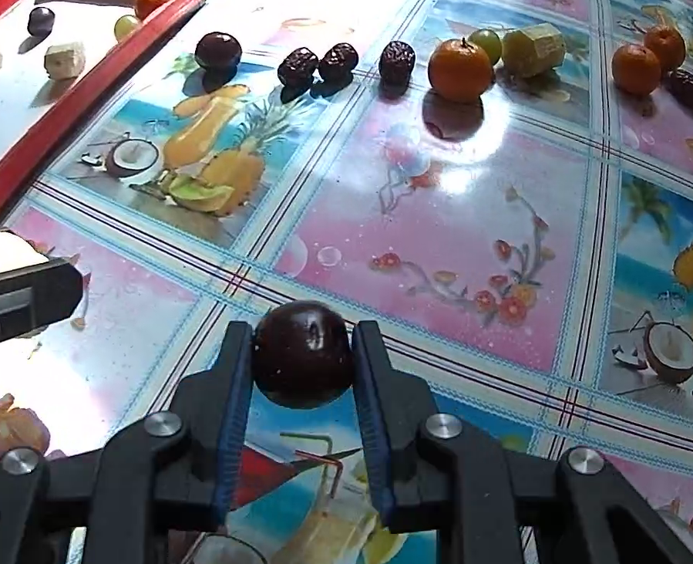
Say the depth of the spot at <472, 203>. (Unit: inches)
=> 8.5 inches.
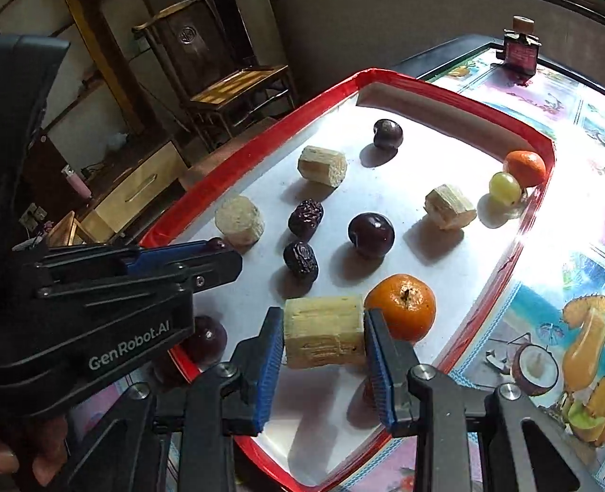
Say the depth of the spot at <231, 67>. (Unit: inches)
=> 53.8 inches.
